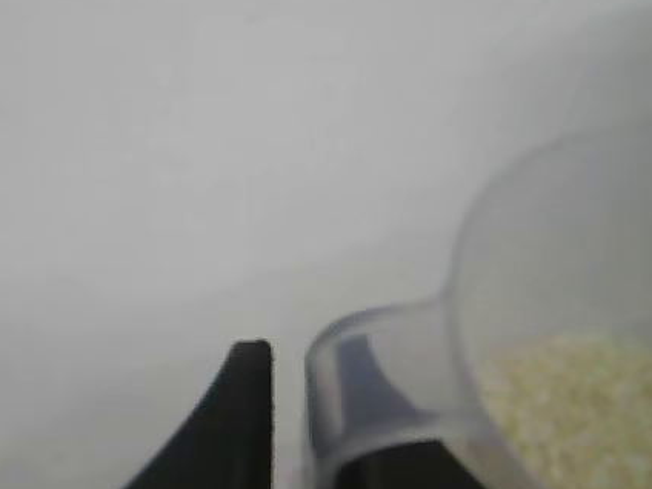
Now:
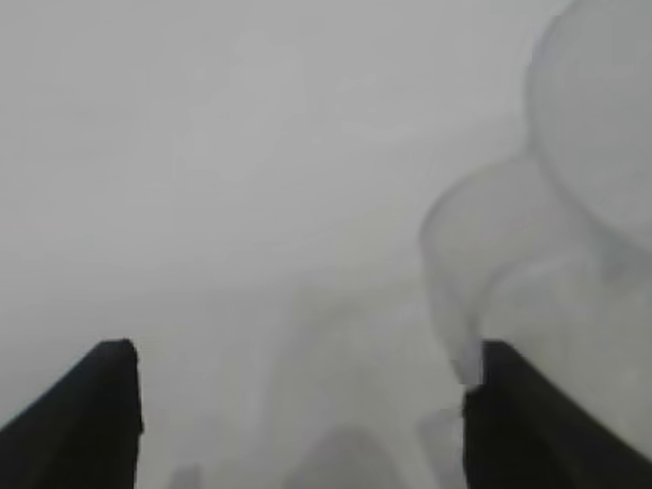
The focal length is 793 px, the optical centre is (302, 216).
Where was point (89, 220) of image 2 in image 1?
out of view
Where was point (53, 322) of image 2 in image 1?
out of view
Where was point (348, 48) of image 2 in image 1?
[177, 141]
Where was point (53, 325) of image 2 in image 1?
out of view
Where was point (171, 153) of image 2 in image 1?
out of view
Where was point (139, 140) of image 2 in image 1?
out of view
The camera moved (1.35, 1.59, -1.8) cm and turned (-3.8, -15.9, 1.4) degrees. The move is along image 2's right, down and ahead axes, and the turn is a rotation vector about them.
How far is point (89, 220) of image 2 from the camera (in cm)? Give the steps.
Same point in image 1: out of view, so can't triangulate
Depth ≈ 22.7 cm
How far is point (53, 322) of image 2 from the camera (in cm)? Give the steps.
Same point in image 1: out of view, so can't triangulate
Depth ≈ 20.5 cm
